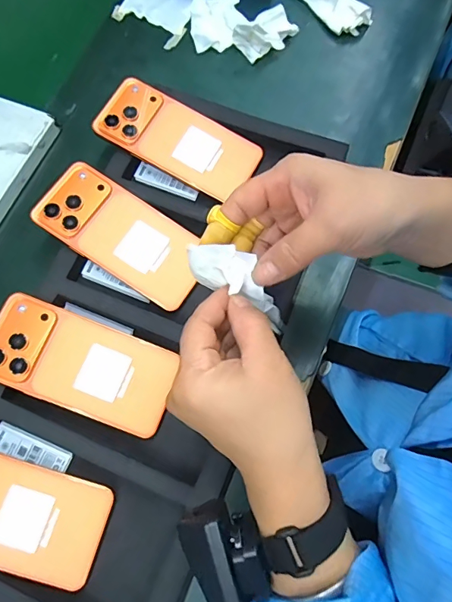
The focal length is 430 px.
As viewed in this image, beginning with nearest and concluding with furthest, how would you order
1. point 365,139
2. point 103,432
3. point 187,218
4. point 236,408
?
point 236,408 < point 103,432 < point 187,218 < point 365,139

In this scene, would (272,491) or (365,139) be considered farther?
(365,139)

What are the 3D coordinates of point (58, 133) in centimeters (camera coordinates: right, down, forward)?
(-18.4, -18.4, 47.1)

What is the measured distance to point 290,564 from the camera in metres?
0.244

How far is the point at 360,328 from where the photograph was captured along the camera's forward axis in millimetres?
562

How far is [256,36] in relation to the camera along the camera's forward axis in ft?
1.624

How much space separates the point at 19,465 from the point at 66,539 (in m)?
0.069

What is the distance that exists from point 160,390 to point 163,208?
17.4cm

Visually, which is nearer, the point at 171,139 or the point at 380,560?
the point at 380,560

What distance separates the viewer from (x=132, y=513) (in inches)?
13.38

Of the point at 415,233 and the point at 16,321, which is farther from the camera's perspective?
the point at 16,321

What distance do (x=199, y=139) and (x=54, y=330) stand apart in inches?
9.30

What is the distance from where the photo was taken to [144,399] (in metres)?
0.366

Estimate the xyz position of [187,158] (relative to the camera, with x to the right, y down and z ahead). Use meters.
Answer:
(-0.039, -0.145, 0.434)

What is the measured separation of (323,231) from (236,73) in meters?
0.348

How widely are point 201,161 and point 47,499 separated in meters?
0.336

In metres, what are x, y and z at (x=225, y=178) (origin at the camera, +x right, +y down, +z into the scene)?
(0.000, -0.123, 0.431)

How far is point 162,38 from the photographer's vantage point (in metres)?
0.523

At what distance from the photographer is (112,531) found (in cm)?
33.9

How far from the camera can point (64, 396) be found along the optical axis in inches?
14.16

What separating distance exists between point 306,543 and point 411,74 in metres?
0.498

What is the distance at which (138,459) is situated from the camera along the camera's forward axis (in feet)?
1.129

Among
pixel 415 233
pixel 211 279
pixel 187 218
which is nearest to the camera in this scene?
pixel 415 233
